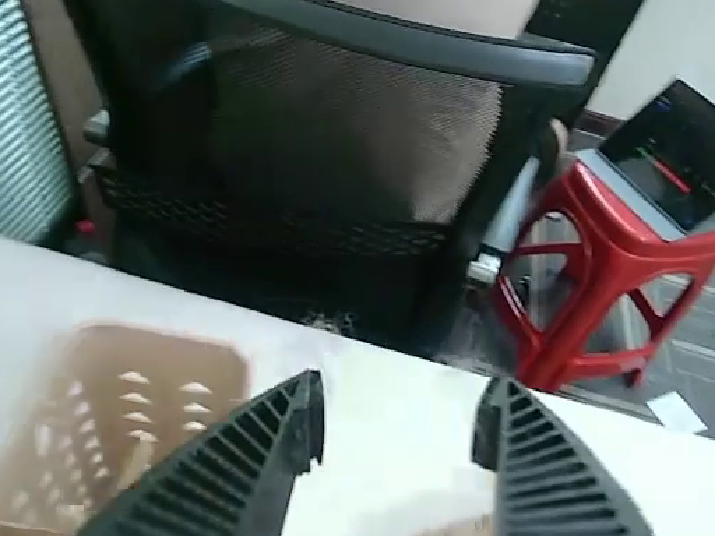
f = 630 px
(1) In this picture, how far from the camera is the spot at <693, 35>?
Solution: 170.1 cm.
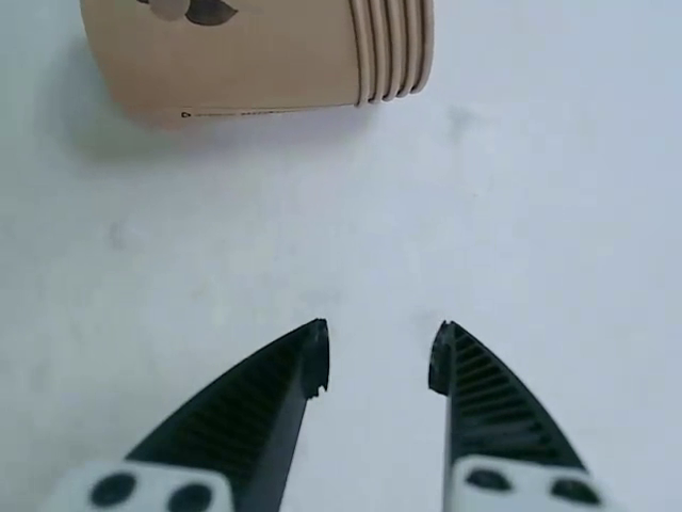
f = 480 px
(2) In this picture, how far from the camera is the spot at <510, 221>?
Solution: 23.7 cm.
